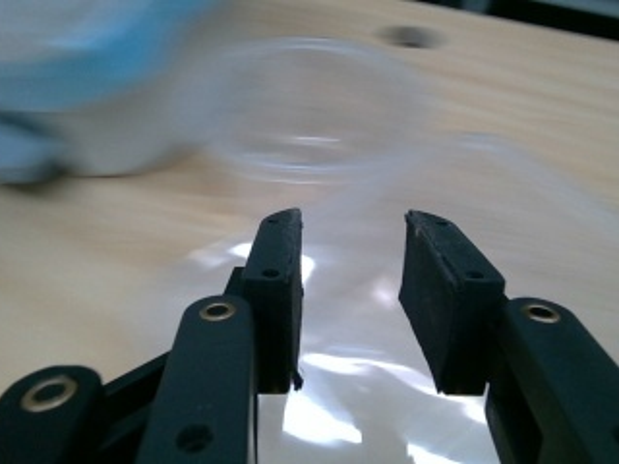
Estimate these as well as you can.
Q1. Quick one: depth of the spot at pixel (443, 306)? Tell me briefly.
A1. Somewhere near 78 mm.

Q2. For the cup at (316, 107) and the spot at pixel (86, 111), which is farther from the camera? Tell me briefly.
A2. It would be the cup at (316, 107).

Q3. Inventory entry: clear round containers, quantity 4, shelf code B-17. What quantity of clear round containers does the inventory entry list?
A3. The entry lists a quantity of 4 containers.

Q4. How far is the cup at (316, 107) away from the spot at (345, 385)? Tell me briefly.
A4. I'd say 211 mm.

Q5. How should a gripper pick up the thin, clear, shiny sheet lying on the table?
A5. Pinch it gently by an edge or a raised fold and lift slowly so that it doesn't slip or tear.

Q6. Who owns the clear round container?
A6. Can't tell from the photo.

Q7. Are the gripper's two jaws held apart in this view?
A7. Yes, there is an open gap between the two jaws.

